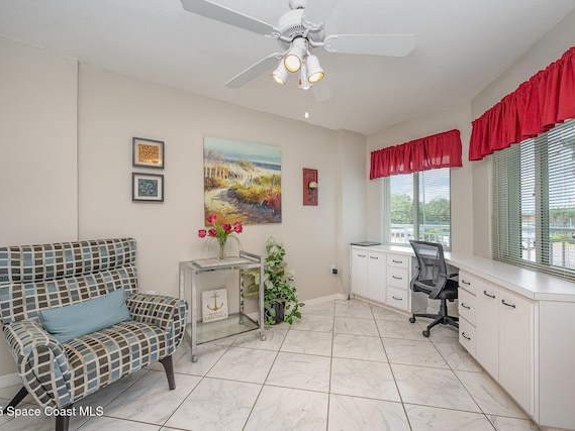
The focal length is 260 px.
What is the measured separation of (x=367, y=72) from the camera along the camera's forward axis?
7.45 ft

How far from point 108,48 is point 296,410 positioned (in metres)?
2.94

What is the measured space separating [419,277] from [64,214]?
11.1ft

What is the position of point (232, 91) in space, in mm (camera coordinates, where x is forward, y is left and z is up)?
(2663, 561, 1282)

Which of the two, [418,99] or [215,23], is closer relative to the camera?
[215,23]

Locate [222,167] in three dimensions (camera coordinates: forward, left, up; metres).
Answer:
(2.86, 0.71, 0.54)

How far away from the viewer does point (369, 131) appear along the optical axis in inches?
155

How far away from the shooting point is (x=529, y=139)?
2180 mm

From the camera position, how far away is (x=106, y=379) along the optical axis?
4.97 ft

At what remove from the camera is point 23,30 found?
181cm

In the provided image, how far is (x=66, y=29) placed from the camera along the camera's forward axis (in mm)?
1795

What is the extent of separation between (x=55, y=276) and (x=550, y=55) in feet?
12.7

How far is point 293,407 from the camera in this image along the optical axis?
1676 mm

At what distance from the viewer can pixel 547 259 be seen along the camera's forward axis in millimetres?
2004

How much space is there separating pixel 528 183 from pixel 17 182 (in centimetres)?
407

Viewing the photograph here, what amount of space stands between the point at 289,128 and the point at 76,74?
2.17m

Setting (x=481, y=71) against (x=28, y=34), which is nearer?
(x=28, y=34)

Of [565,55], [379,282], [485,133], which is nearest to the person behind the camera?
[565,55]

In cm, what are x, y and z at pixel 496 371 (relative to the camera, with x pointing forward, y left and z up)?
(178, -145, -109)

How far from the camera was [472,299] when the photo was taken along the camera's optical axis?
7.01 ft

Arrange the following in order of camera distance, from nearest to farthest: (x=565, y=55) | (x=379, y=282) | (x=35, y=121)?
(x=565, y=55) < (x=35, y=121) < (x=379, y=282)

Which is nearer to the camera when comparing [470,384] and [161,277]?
[470,384]

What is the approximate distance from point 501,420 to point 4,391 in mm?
3304
